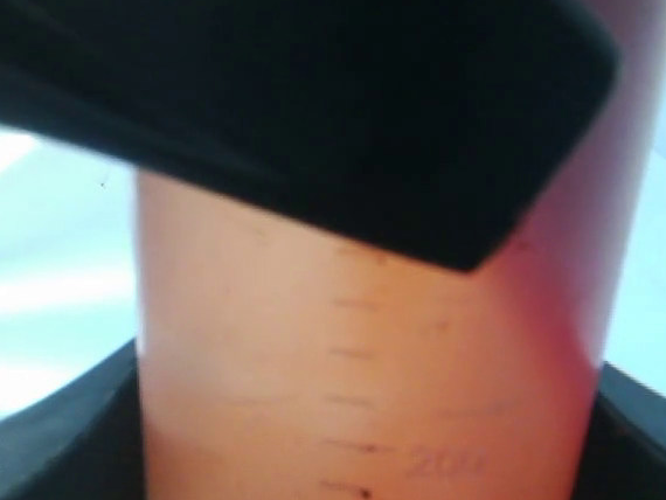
the surface at 60,217 distance to camera: 0.48 meters
viewer distance to the surface at 6,183: 0.48 meters
the surface at 62,356 / the surface at 54,365 distance: 0.01 meters
the surface at 62,356 distance from viewpoint: 0.47 meters
the surface at 15,236 z distance from camera: 0.48 meters
the surface at 60,217–the surface at 35,215 distance: 0.02 meters
camera-to-surface at 9,395 distance: 0.47 meters
